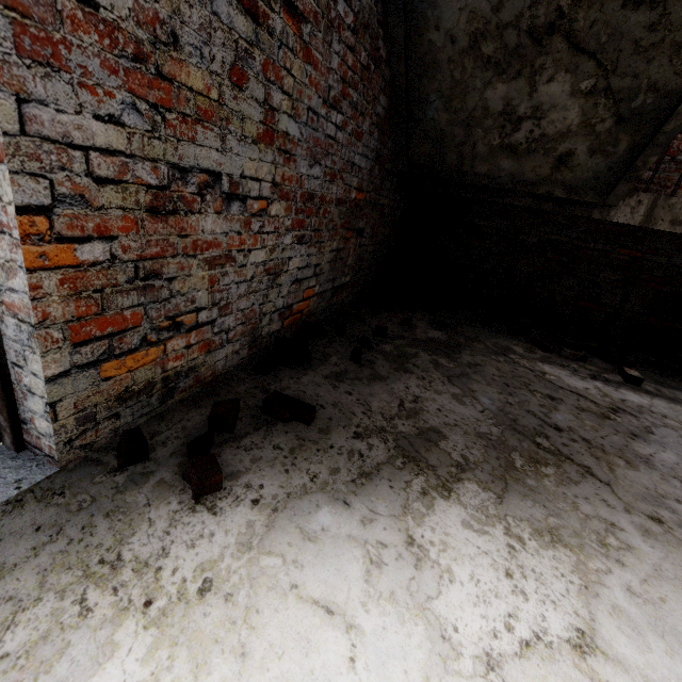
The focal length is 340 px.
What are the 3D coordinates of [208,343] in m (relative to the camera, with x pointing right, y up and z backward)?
(-0.75, -0.02, -1.93)

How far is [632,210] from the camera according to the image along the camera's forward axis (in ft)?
12.0

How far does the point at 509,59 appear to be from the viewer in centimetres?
277

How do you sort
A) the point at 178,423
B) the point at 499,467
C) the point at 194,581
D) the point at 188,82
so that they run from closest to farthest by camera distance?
the point at 194,581
the point at 188,82
the point at 178,423
the point at 499,467

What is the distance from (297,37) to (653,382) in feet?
14.7

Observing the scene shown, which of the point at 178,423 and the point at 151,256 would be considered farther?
the point at 178,423

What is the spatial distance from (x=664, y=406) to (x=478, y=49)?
11.4ft

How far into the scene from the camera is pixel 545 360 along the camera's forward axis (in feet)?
11.8

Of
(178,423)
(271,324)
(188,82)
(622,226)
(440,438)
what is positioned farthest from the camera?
(622,226)

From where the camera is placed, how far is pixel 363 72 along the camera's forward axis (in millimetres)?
2656

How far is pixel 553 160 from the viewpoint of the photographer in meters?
3.44

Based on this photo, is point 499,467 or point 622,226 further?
point 622,226

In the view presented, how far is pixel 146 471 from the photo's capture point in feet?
4.60

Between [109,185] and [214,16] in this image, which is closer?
[109,185]

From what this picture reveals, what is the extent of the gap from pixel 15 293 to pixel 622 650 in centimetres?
228

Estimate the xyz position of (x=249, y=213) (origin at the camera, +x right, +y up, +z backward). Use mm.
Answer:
(-513, 717, -1919)

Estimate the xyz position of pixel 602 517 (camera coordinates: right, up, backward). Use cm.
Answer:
(127, -85, -165)

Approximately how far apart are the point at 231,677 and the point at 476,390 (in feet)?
7.47

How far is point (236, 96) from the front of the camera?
157cm

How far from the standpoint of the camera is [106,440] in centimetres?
150

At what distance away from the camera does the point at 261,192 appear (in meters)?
1.96

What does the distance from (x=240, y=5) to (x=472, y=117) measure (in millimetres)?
2677

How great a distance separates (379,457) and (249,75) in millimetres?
1959
